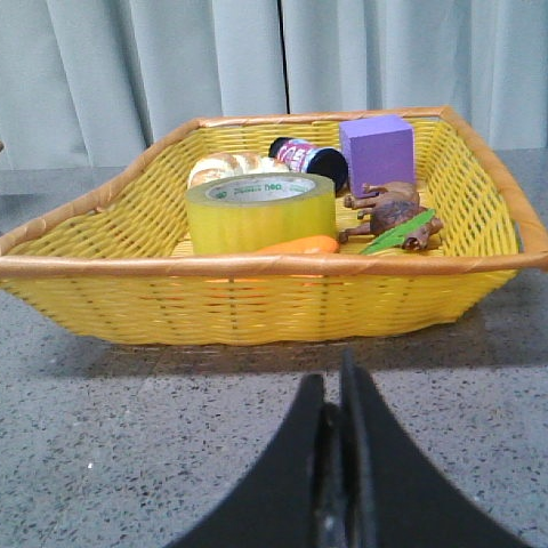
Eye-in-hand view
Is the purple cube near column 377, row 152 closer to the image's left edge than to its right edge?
No
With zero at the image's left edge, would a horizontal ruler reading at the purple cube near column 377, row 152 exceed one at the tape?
Yes
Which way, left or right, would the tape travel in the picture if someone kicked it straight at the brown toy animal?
Right
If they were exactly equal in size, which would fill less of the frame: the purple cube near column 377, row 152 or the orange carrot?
The purple cube
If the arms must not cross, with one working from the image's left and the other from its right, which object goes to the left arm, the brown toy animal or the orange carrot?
The orange carrot
